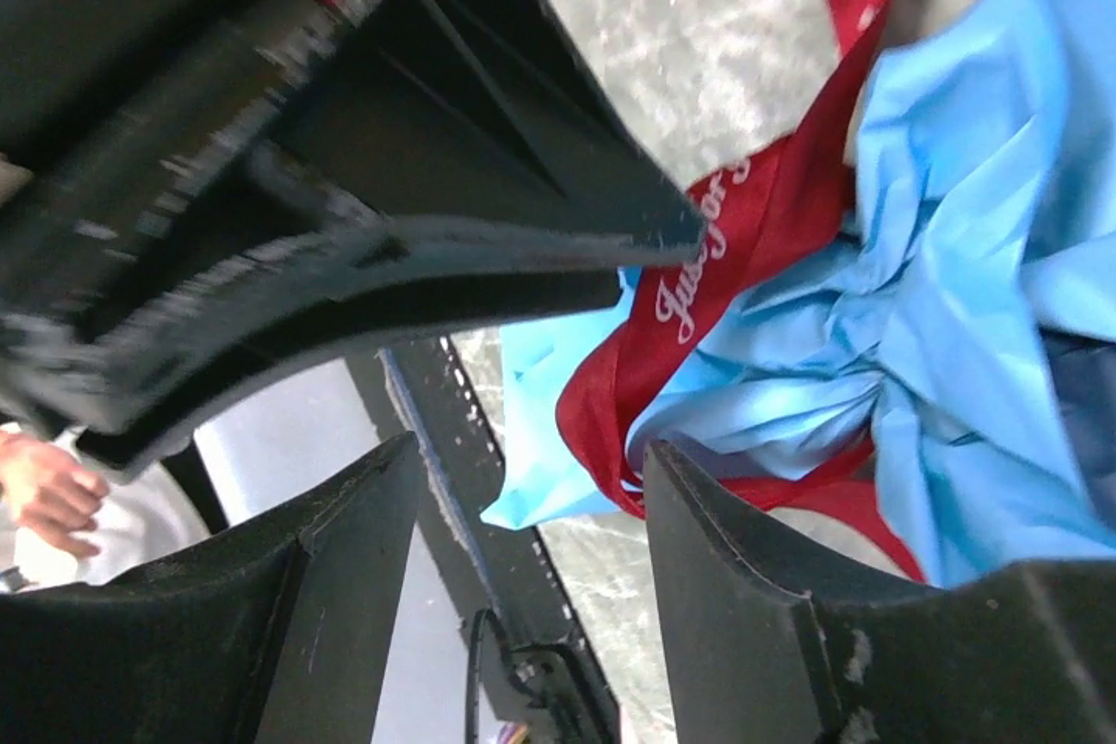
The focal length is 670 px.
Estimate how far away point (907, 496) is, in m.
0.158
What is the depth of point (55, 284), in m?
0.075
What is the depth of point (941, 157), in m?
0.153
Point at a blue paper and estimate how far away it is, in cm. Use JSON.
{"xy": [1026, 140], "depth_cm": 13.0}
